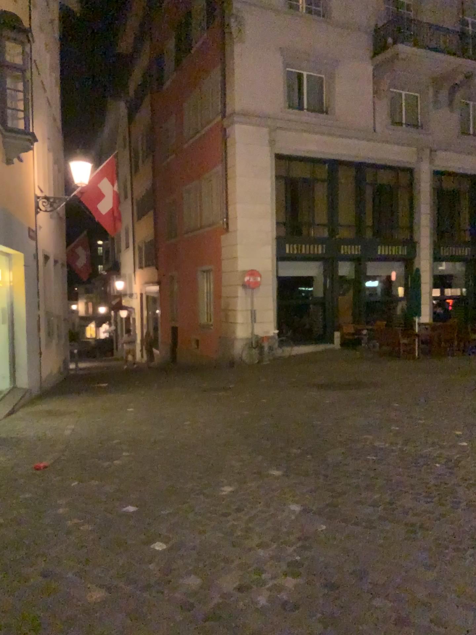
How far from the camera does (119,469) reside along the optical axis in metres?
4.77

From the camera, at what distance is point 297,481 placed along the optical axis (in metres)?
4.35

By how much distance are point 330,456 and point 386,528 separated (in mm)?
1551

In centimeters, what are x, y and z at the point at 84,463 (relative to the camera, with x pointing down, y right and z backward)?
(142, -142, -492)

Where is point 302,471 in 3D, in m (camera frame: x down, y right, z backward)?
(1.39, 0.57, -4.59)

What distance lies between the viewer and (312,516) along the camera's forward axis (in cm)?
365

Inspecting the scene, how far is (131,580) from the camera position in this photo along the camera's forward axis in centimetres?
288

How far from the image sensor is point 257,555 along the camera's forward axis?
3117mm

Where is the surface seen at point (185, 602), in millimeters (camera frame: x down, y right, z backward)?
(1467, -256, -2662)

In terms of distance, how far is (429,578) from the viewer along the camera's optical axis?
2.83 metres

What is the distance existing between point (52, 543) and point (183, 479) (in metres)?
1.34

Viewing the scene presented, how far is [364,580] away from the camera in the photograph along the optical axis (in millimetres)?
2826

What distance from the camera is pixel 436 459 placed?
479cm

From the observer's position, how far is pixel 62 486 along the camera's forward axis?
4.34 metres
